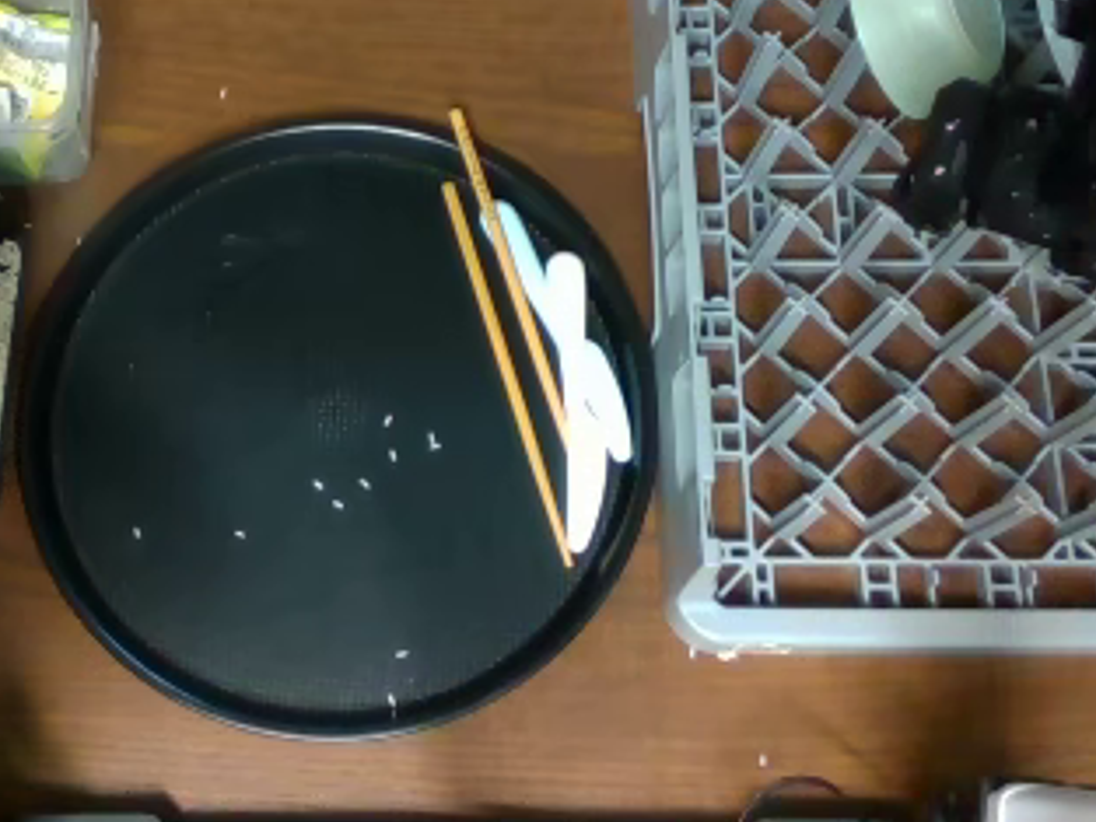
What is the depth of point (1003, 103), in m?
0.681
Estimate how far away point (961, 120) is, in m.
0.700
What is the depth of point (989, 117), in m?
0.688
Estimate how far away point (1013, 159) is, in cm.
67.8
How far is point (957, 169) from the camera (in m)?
0.696
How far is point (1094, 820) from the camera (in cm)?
59.3
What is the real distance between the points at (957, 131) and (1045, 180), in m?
0.045
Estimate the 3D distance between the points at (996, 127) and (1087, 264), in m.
0.070
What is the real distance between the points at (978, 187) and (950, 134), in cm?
3.3
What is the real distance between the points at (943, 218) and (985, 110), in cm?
5.1
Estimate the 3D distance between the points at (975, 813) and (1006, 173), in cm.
27.8
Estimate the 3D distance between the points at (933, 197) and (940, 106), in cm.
4.0
